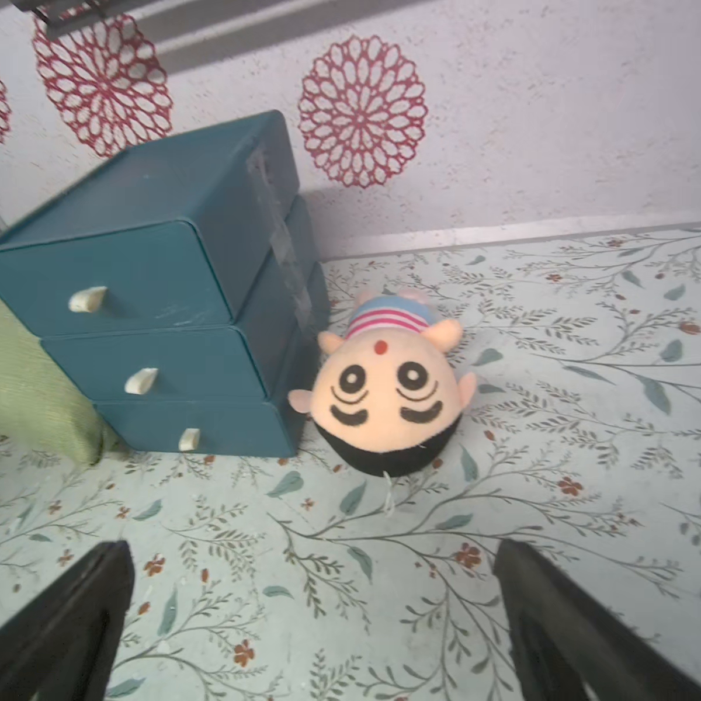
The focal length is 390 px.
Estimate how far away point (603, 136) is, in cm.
46.7
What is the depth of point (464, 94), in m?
0.477
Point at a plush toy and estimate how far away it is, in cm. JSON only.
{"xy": [389, 398], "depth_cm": 27.8}
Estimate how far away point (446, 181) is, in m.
0.543
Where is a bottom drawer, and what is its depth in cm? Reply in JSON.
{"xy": [256, 429], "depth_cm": 34.2}
